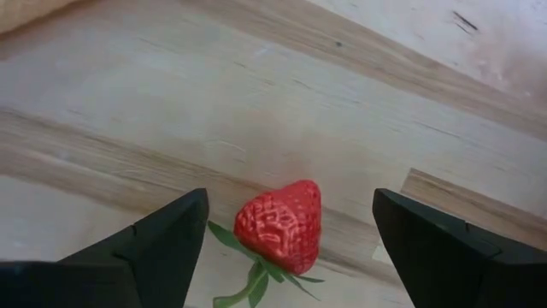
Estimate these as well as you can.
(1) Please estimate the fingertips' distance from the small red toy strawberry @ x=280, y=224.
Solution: Close to 0.025 meters.
